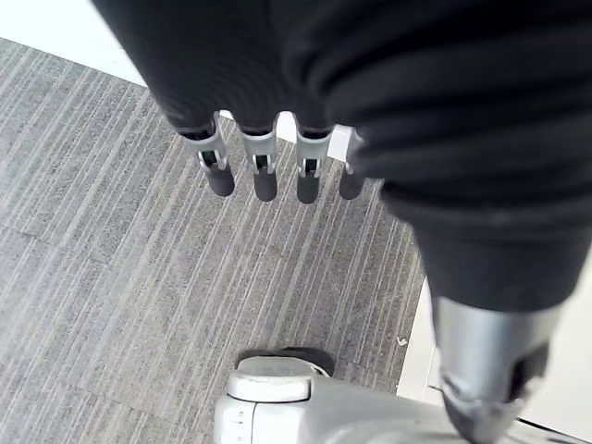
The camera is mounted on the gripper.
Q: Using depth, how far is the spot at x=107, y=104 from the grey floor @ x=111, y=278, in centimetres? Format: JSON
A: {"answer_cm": 40.3}
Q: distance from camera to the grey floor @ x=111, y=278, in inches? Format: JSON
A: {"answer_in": 22.7}
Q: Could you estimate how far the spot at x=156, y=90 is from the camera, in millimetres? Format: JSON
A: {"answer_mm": 90}
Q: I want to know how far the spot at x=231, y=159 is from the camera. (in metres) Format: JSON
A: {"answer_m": 0.659}
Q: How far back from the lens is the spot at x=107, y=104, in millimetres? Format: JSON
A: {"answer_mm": 657}
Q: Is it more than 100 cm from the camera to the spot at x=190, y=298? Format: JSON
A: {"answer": false}
